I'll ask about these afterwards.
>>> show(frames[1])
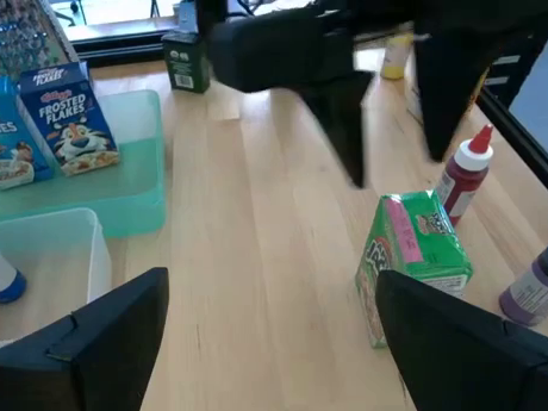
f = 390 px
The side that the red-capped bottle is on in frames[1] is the right.
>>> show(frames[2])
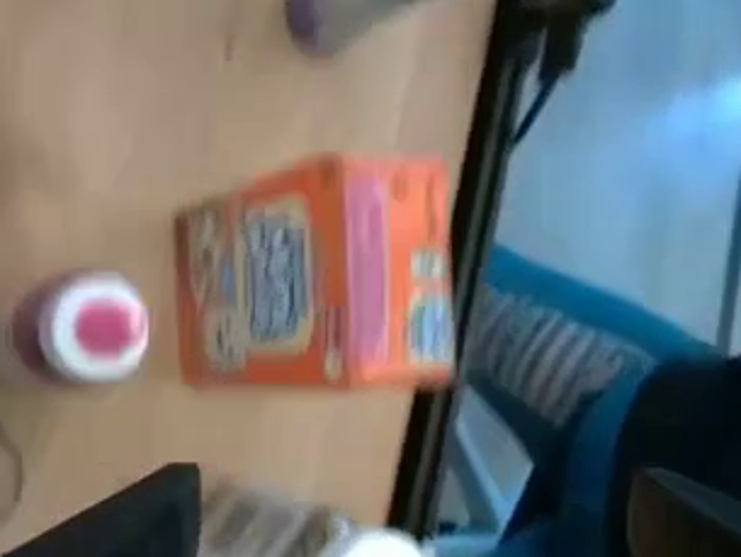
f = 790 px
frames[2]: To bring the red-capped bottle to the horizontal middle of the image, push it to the right.
